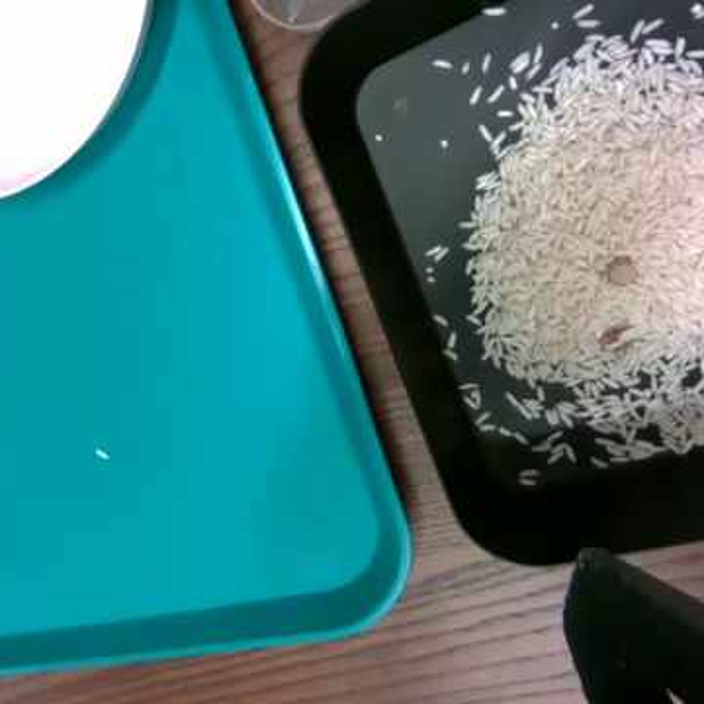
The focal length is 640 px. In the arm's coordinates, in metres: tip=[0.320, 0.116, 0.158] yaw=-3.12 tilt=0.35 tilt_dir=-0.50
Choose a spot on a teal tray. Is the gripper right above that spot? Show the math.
Teal tray: at (77, 319)
Spot straight below the gripper: (387, 347)
Error right in the picture: about -0.143 m
Error up in the picture: about -0.003 m
Picture right, in the arm's axes = (cos(yaw), sin(yaw)) = (cos(-3.12), sin(-3.12)) = (-1.000, -0.022)
Picture up, in the arm's axes = (-sin(yaw), cos(yaw)) = (0.022, -1.000)
Move = error right * picture right + error up * picture up = -0.143 * (-1.000, -0.022) + (-0.003) * (0.022, -1.000) = (0.143, 0.006) m
Target = tip + move = (0.320, 0.116) + (0.143, 0.006) = (0.463, 0.122) m
Length of the move = sqrt(0.143^2 + 0.006^2) = 0.143 m
Lined up (within 0.02 m)? 0.143 >= 0.02, so no
